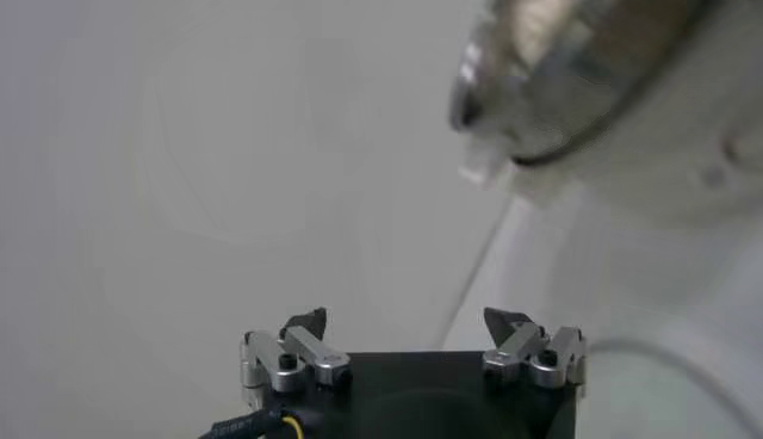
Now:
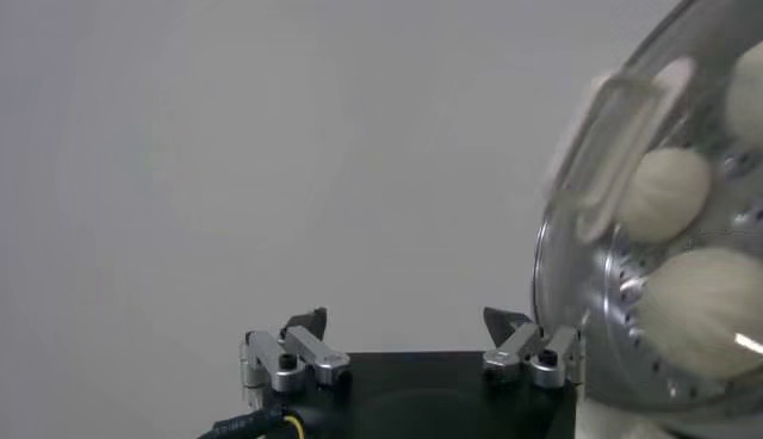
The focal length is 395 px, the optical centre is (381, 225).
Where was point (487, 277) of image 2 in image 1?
[421, 149]
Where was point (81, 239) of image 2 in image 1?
[21, 86]
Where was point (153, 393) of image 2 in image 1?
[99, 249]
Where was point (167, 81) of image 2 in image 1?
out of view
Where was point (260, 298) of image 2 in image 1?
[211, 158]
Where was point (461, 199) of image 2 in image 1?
[402, 75]
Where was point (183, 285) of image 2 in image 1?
[133, 141]
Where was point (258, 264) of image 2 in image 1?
[210, 124]
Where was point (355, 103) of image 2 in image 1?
out of view
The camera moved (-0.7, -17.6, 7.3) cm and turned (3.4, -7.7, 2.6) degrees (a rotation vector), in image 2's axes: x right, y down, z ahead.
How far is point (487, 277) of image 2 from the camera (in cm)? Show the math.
Same point in image 1: (421, 149)
Lens distortion: small
Corrected for the turn = (421, 149) rotated by (-3.4, 7.7, -2.6) degrees = (472, 169)
Disparity in y = 169 - 277 = -108 px
Pixels from centre = 169 - 225 = -56 px
Depth = (focal length * move down - pixels from centre * move ahead) / disparity = (395 * (-17.6) - (-56) * 7.3) / (-108) = (-6952 - (-408.8)) / (-108) = -6543.2 / (-108) = 60.6 cm
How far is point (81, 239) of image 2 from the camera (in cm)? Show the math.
Same point in image 1: (21, 86)
Lens distortion: small
Corrected for the turn = (21, 86) rotated by (-3.4, 7.7, -2.6) degrees = (108, 138)
Disparity in y = 138 - 239 = -101 px
Pixels from centre = 138 - 225 = -87 px
Depth = (focal length * move down - pixels from centre * move ahead) / disparity = (395 * (-17.6) - (-87) * 7.3) / (-101) = (-6952 - (-635.1)) / (-101) = -6316.9 / (-101) = 62.5 cm
